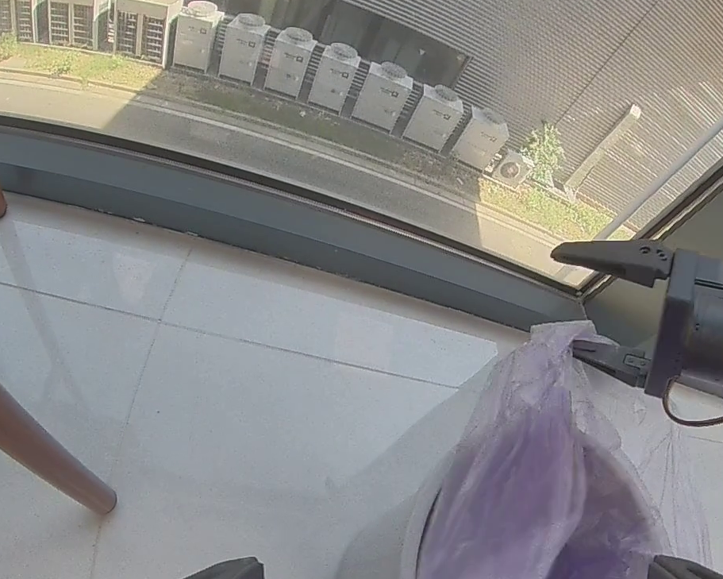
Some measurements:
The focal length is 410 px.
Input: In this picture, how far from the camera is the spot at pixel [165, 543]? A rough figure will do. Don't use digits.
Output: thirty-two centimetres
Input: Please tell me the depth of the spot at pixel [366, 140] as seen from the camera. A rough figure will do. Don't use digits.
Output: fifty-four centimetres
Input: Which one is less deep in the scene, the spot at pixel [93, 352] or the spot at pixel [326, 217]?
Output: the spot at pixel [93, 352]
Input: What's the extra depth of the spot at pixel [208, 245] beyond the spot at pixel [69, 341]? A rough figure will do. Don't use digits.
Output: thirteen centimetres
